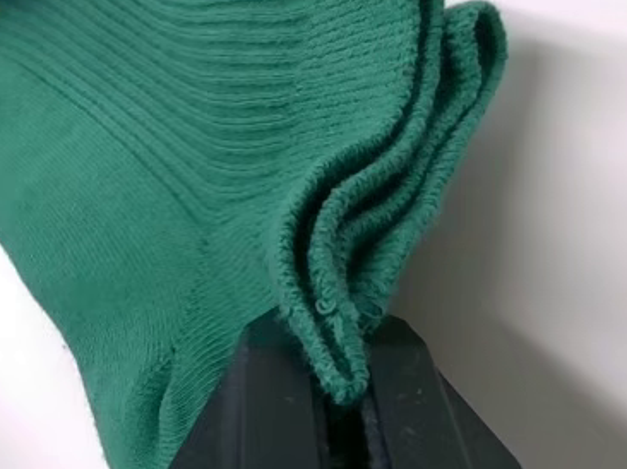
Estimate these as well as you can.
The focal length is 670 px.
The distance between the lens and the spot at (615, 175) is 0.09 metres.
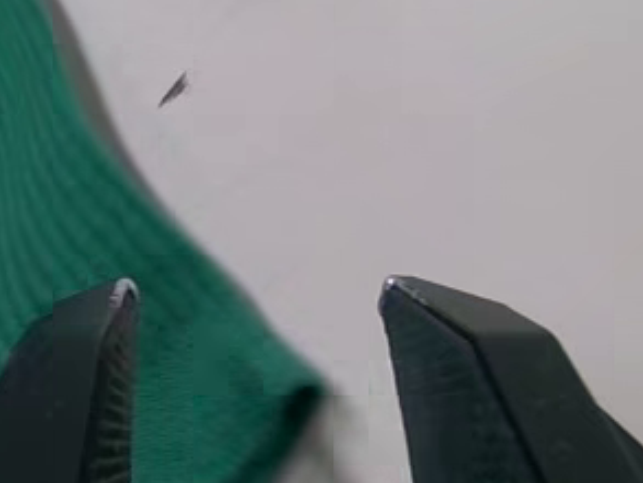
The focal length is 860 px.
The distance between the lens and the spot at (231, 275) is 0.14 metres.
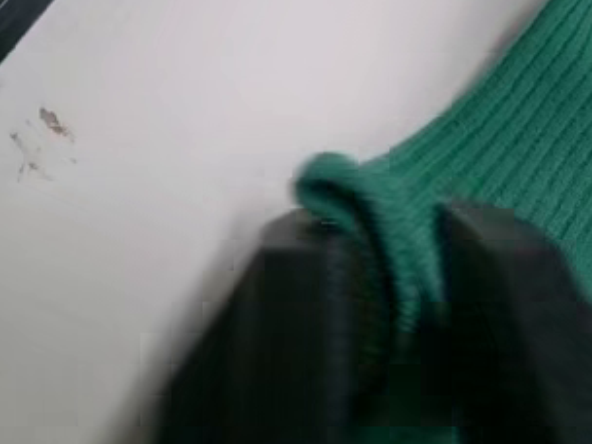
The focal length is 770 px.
The distance between the lens and the spot at (156, 69) is 0.12 metres.
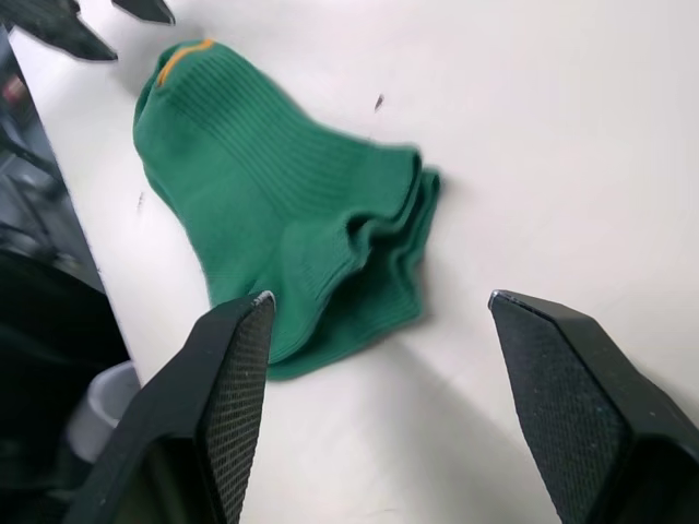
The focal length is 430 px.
The distance between the lens and the spot at (145, 128) is 0.22 metres.
